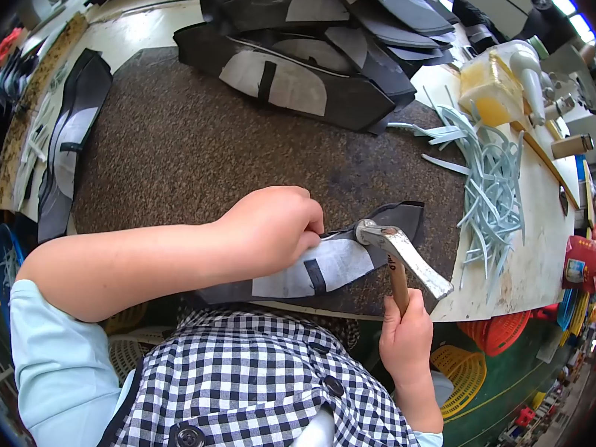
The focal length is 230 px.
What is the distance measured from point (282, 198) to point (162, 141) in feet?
0.674

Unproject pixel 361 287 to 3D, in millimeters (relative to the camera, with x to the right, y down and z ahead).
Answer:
(85, 85, 289)

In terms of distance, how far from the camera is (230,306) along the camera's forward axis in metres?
0.296

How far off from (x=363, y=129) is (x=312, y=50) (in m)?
0.128

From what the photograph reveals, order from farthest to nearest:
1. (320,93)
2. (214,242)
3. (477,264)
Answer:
(477,264)
(320,93)
(214,242)

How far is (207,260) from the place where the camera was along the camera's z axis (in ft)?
0.496

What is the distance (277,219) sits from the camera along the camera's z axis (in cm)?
17.3

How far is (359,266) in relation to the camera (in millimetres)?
278

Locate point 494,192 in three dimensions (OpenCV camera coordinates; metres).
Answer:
(0.360, -0.057, 0.298)

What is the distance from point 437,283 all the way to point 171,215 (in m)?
0.297

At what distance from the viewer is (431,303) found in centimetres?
30.5

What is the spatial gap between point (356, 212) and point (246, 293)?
171 millimetres

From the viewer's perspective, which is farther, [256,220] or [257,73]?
[257,73]

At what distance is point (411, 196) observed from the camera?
0.978 ft

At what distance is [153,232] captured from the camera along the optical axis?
0.144 m

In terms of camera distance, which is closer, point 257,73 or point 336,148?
point 257,73

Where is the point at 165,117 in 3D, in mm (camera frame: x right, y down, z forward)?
(-185, -149, 255)

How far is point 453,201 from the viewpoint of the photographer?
31.0 centimetres

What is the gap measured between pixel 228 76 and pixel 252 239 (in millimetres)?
234

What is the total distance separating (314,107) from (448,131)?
23.2cm

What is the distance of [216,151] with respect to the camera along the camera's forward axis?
263 millimetres

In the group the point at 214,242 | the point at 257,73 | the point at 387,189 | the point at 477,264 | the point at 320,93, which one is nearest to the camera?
the point at 214,242
